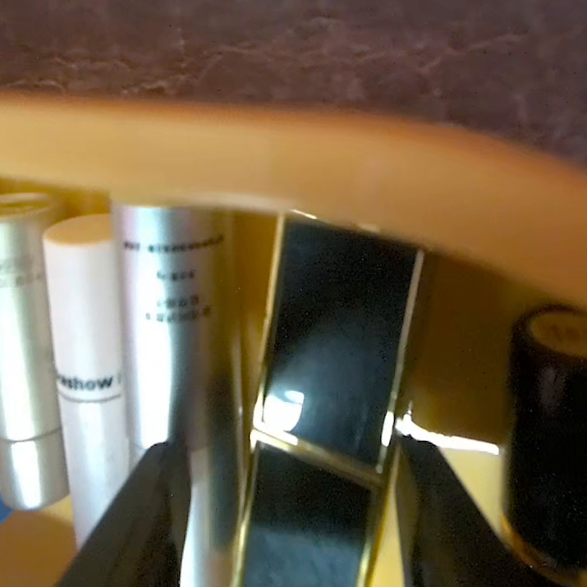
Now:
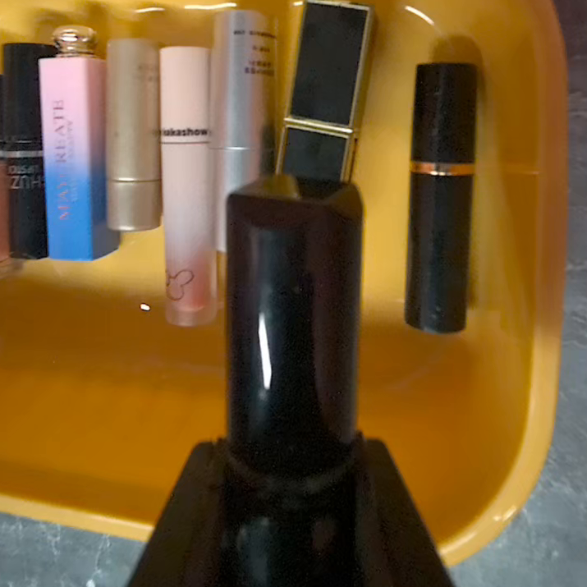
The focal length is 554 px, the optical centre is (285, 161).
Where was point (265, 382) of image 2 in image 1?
moved
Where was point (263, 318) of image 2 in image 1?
moved
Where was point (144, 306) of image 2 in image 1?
hidden
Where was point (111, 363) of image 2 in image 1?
out of view
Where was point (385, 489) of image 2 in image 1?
on the gripper
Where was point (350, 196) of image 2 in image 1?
moved
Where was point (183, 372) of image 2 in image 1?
out of view
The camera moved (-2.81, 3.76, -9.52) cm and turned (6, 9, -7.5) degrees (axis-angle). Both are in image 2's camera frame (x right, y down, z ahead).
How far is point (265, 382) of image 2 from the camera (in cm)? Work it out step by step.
In image 1: it moved, so can't triangulate
Estimated depth ≈ 7.6 cm
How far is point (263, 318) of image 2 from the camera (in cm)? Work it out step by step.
In image 1: it moved, so can't triangulate
Estimated depth ≈ 7.5 cm
